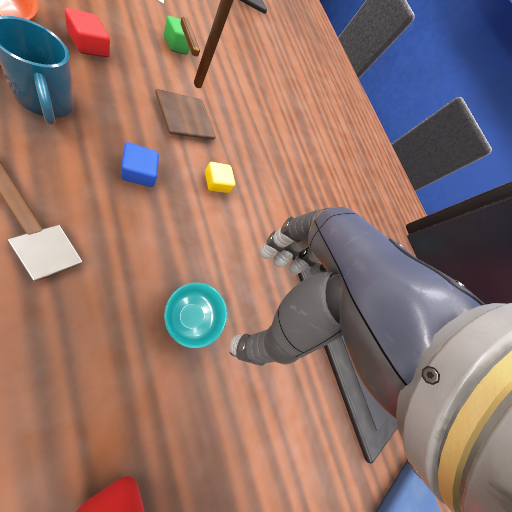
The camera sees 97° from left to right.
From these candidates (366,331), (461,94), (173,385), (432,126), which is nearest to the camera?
(366,331)

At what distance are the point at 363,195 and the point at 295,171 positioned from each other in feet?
1.02

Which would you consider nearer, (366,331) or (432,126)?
(366,331)

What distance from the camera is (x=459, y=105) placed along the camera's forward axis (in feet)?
4.87

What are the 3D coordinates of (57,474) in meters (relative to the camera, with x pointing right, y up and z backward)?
(-0.202, -0.222, -0.231)

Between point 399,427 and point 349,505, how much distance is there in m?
0.51

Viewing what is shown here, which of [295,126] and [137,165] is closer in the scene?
[137,165]

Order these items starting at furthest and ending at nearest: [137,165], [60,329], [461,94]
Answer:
[461,94] → [137,165] → [60,329]

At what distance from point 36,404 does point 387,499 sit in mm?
584

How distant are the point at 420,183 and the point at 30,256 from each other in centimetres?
217.7

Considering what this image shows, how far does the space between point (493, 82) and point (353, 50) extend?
1.56 metres

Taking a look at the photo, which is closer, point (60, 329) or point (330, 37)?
point (60, 329)

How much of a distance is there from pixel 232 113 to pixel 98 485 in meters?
0.68

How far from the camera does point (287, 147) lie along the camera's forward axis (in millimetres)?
634

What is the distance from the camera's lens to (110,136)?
1.228 ft

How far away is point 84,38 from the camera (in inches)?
14.76

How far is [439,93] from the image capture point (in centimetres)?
256.1

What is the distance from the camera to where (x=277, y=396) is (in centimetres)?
38.2

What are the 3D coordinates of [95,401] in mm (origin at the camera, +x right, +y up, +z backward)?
(-186, -169, -263)

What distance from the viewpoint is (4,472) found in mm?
214

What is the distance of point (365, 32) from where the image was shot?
1821 millimetres

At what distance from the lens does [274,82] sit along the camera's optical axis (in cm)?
71.1

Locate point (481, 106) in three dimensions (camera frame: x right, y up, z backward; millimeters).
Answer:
(2319, 1537, -2332)
